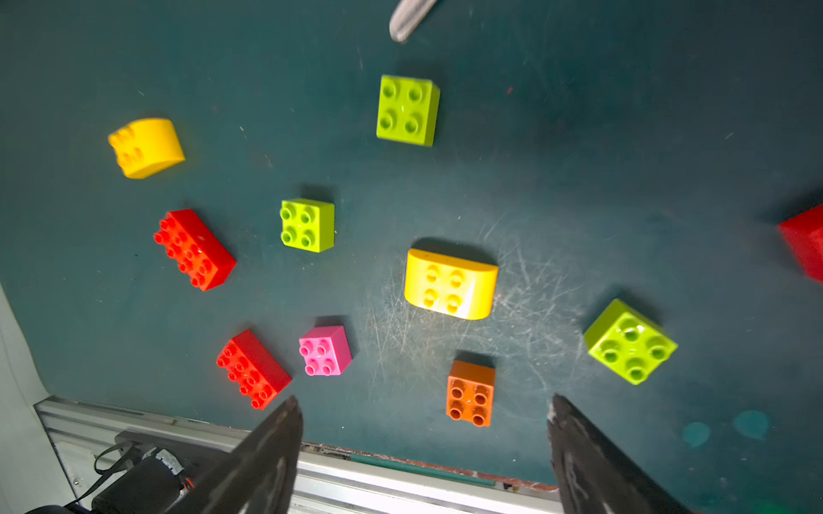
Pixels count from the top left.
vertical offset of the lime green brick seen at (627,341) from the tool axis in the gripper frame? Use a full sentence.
The up/down move of the end effector in its own frame that lines it up with the lime green brick seen at (627,341) is 1.0 inches down.

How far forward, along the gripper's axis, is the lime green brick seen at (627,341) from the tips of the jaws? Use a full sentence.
The approach depth from the fingertips to the lime green brick seen at (627,341) is about 2.4 inches.

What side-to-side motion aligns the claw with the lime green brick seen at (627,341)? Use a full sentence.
Laterally, the lime green brick seen at (627,341) lies away from the gripper tips by 4.5 inches right.

